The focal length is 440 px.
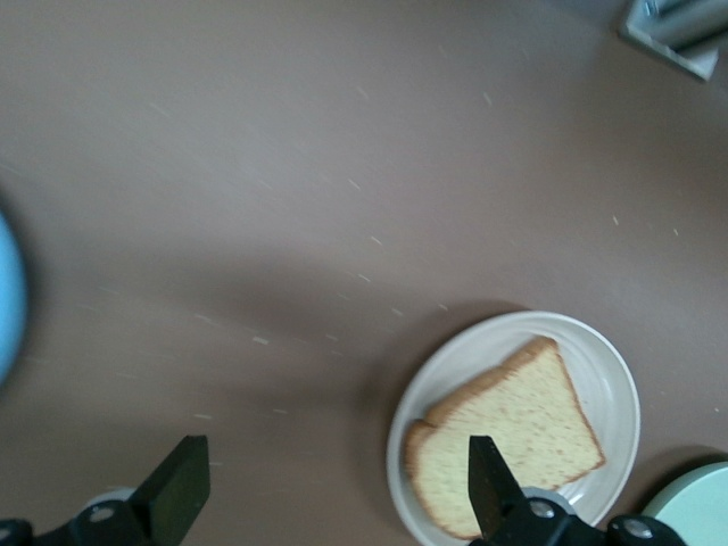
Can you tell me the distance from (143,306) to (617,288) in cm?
35.1

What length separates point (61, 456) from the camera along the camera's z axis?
0.926ft

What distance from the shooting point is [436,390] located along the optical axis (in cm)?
32.3

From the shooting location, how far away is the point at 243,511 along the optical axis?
0.314m

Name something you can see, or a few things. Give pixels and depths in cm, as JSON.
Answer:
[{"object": "bread", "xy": [513, 432], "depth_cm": 32.0}]

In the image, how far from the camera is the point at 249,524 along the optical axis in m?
0.317

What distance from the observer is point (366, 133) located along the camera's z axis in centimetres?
29.5

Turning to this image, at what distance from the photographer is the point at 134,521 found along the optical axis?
0.332ft

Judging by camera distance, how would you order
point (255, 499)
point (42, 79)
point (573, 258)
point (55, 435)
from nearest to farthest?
point (42, 79)
point (55, 435)
point (255, 499)
point (573, 258)

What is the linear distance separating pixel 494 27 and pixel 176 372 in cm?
31.8

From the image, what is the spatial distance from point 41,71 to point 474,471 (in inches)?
12.04

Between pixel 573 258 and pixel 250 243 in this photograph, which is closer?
pixel 250 243

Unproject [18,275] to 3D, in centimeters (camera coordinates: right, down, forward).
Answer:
(-19.4, -0.1, 24.3)

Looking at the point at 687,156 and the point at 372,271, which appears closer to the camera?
the point at 372,271

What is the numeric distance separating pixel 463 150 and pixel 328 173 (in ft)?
0.320

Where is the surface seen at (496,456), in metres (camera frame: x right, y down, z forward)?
(0.039, 0.054, 0.132)

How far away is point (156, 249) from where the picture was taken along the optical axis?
277 millimetres

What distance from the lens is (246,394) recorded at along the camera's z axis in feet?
0.993
